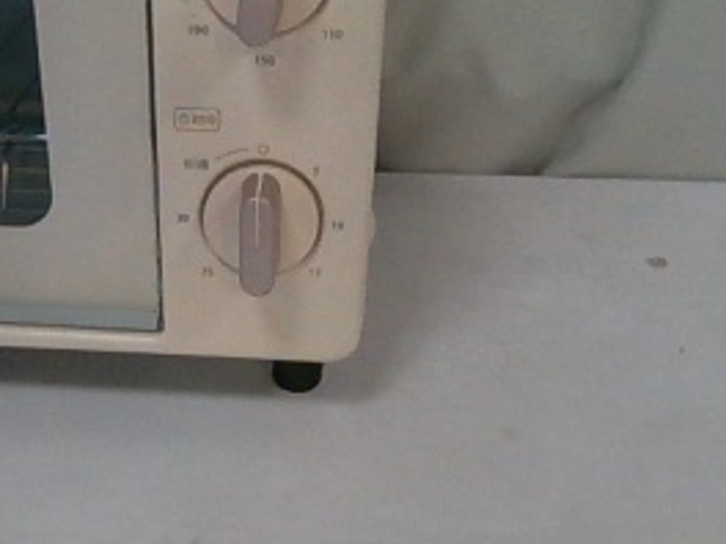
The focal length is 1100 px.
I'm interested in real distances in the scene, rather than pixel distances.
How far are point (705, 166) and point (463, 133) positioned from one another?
12.0 centimetres

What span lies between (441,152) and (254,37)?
27.3 cm

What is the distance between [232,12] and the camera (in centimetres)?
29.7

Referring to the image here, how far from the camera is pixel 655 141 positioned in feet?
1.828

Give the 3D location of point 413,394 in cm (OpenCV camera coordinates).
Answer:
(1.7, 4.4, 39.6)

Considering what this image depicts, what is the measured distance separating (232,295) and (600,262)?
0.210 meters

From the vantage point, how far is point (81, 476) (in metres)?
0.337

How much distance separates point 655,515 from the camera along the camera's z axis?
0.352m

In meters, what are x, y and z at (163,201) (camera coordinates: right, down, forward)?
(-0.060, -0.021, 0.325)

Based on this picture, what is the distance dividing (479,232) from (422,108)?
0.233 feet

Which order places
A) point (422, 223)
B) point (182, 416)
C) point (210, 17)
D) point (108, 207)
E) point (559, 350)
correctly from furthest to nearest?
point (422, 223)
point (559, 350)
point (182, 416)
point (108, 207)
point (210, 17)

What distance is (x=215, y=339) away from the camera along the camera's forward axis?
349 millimetres

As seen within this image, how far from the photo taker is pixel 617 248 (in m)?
0.509

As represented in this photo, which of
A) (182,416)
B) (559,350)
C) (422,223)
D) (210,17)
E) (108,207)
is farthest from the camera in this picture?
(422,223)

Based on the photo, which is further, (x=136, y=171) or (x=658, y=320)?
(x=658, y=320)

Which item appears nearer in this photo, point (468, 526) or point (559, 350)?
point (468, 526)

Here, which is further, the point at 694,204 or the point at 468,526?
the point at 694,204

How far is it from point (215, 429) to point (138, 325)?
0.046 meters

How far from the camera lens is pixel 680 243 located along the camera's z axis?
1.703ft

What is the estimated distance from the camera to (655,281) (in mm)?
484

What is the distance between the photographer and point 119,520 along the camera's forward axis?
32.2 centimetres

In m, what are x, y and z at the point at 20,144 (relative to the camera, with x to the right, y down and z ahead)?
(-0.102, -0.038, 0.318)

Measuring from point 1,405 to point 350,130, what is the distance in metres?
0.156
